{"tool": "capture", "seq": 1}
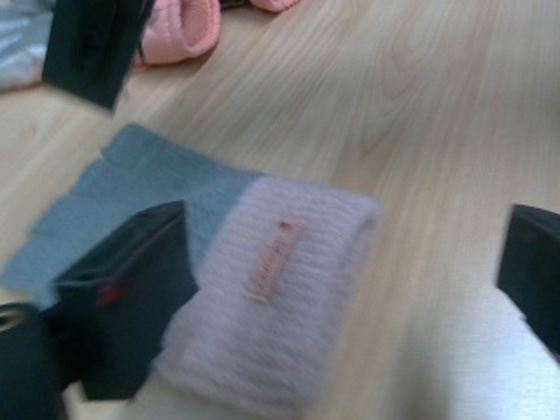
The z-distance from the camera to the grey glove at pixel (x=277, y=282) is 16 centimeters.
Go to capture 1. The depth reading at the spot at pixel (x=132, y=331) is 7 centimeters.
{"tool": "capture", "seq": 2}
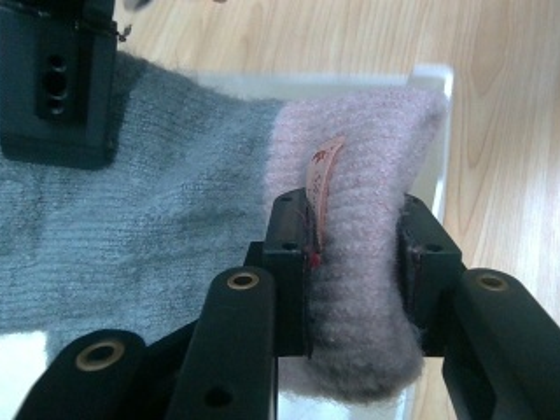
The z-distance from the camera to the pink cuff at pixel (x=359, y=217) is 9 centimeters.
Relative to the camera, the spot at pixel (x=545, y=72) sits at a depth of 26 centimeters.
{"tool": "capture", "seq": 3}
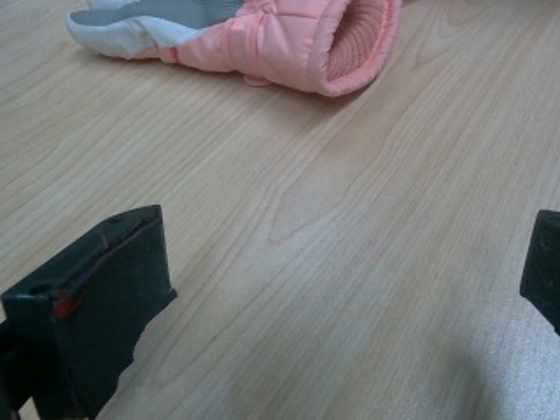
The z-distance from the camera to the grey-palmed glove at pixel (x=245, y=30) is 18 centimeters.
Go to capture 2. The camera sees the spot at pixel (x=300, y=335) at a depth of 8 centimeters.
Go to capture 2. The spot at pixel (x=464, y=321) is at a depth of 6 centimeters.
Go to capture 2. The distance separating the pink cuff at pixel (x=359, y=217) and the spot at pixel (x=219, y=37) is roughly 36 centimeters.
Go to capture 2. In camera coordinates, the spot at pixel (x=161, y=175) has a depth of 14 centimeters.
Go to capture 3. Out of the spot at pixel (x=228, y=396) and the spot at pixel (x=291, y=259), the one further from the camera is the spot at pixel (x=291, y=259).
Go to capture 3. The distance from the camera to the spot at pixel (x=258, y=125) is 19 centimeters.
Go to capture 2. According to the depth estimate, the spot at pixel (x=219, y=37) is 39 centimeters from the camera.
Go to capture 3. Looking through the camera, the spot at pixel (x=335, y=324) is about 12 centimeters away.
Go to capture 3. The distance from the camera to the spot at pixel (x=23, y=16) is 31 centimeters.
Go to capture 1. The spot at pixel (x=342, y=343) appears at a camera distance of 14 centimeters.
